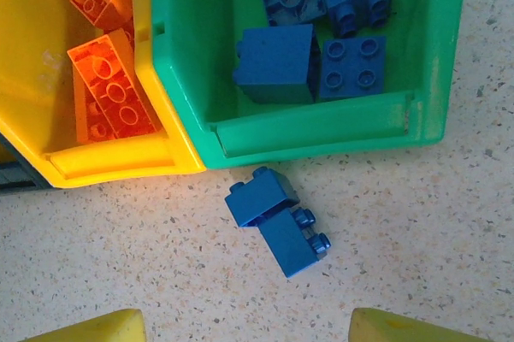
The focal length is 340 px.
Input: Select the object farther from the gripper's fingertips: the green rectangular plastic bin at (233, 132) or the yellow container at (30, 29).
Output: the yellow container
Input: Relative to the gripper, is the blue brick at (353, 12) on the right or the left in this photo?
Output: right
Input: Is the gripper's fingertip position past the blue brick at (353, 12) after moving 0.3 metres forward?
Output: yes
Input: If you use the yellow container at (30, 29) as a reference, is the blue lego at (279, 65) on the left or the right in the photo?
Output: right
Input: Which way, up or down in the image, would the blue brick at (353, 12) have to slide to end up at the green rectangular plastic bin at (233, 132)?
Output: down
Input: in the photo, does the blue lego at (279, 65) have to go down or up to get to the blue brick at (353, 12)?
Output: up
